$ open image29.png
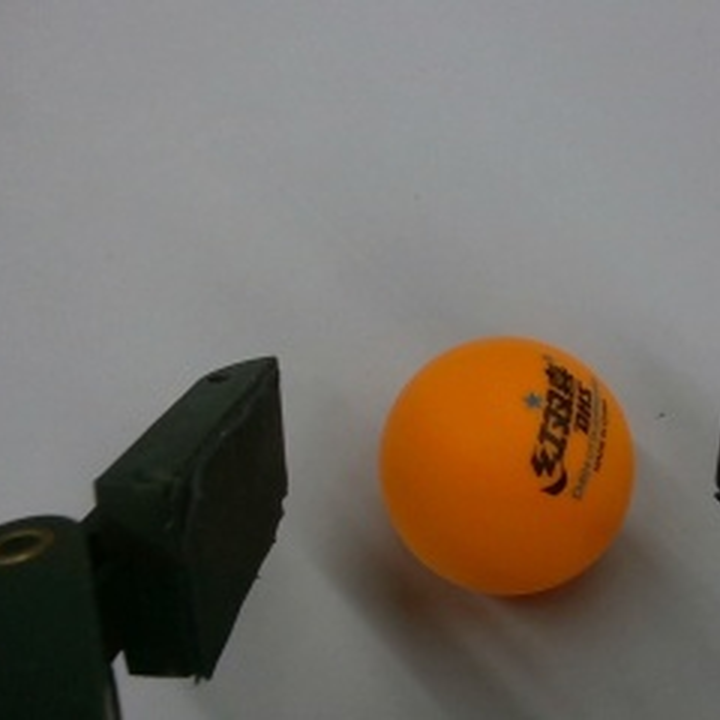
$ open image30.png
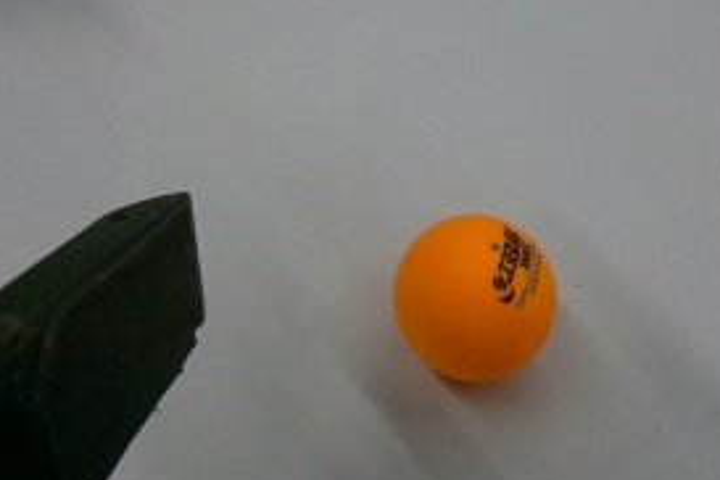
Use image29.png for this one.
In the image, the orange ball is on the right.
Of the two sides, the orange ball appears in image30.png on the right.
